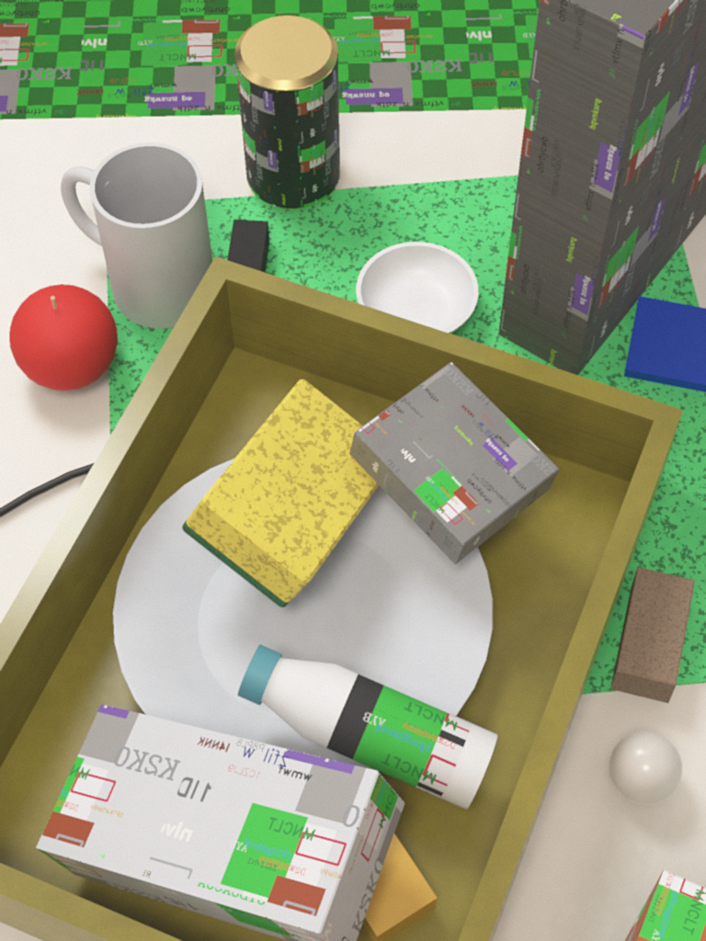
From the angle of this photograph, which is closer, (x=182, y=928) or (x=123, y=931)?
(x=123, y=931)

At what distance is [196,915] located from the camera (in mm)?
831

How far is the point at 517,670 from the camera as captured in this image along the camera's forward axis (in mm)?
903

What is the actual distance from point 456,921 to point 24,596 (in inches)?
11.39

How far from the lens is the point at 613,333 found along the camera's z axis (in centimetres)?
103.0

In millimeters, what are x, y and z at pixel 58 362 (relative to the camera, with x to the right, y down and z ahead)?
(-182, -67, 964)

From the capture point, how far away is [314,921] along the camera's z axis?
0.728 meters

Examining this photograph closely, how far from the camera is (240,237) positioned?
1046mm

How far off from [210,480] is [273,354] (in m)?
0.110

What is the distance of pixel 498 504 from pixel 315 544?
104 millimetres

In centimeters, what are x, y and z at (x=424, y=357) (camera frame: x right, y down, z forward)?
(4.3, -6.8, 94.6)

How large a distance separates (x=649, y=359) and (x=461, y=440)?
0.187m

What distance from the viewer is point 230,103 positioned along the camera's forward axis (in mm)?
2055

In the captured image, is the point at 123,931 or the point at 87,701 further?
the point at 87,701

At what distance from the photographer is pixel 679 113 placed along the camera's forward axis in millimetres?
887

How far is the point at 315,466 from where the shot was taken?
2.917 feet

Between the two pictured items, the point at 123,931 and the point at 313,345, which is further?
the point at 313,345
